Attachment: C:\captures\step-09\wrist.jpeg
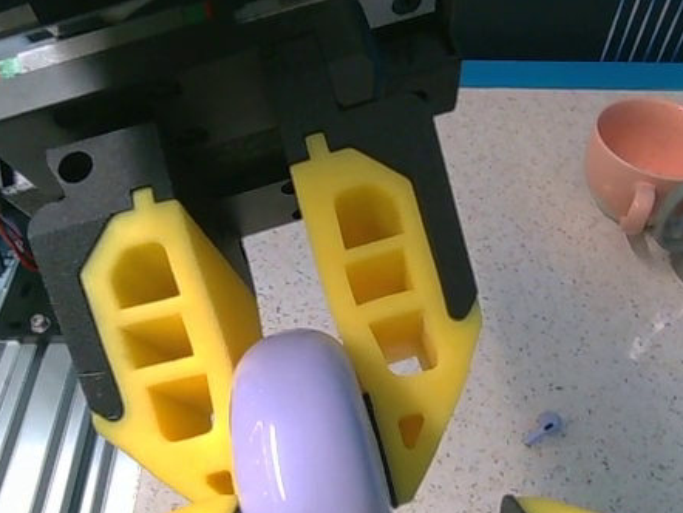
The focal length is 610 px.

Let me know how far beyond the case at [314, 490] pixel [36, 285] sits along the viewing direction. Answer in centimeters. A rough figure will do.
roughly 40 cm
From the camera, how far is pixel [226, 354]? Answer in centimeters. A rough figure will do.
roughly 10 cm
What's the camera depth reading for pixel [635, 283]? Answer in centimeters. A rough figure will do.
roughly 50 cm
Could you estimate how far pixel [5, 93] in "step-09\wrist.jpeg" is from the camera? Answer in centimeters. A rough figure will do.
roughly 12 cm
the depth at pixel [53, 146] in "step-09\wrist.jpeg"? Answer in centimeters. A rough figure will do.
roughly 12 cm
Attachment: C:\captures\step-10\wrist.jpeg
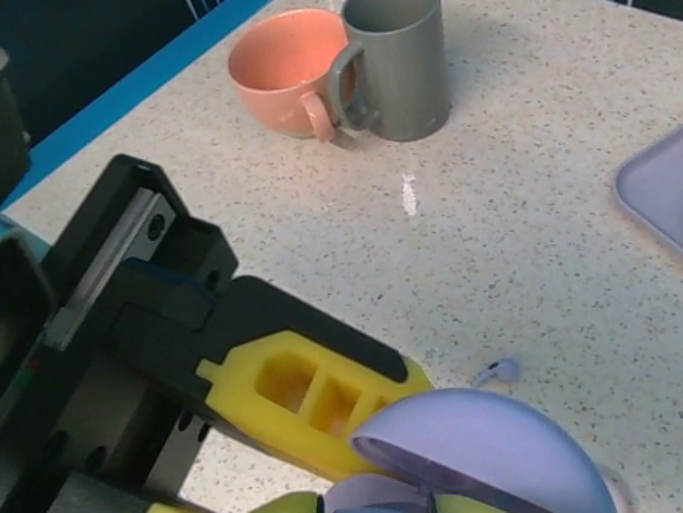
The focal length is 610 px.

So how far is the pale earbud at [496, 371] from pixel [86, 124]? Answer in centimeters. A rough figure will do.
roughly 55 cm
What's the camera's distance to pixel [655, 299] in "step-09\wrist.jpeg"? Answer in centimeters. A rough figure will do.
roughly 49 cm
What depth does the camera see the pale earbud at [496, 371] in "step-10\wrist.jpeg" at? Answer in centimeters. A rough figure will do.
roughly 40 cm
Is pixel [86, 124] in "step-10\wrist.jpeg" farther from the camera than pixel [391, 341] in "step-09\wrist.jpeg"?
yes
